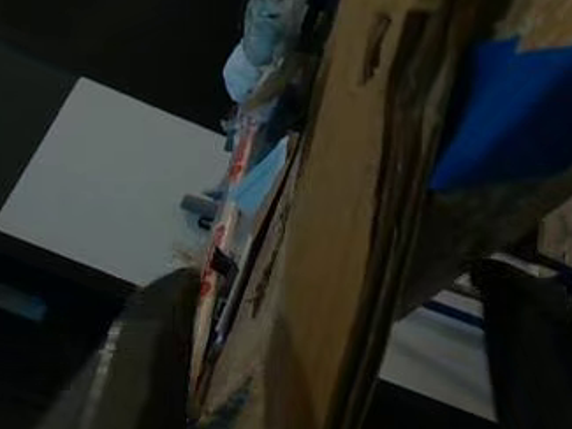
Operator: Can you tell how far the spot at pixel (490,238) is from the camera (inches)? Use a full sentence.
Robot: From the look of it, the spot at pixel (490,238) is 3.6 inches from the camera.
Operator: Quick check: how far is the spot at pixel (490,238) from the spot at pixel (456,178) (inches)? Use a full sentence.
Robot: The distance from the spot at pixel (490,238) to the spot at pixel (456,178) is 0.6 inches.
Operator: What is the distance between the camera and the spot at pixel (470,97) (inches)? Use a full sentence.
Robot: The camera is separated from the spot at pixel (470,97) by 3.0 inches.
Operator: How much distance separates the camera from the spot at pixel (456,234) (inches)? Use a full sentence.
Robot: The scene depth at the spot at pixel (456,234) is 3.4 inches.
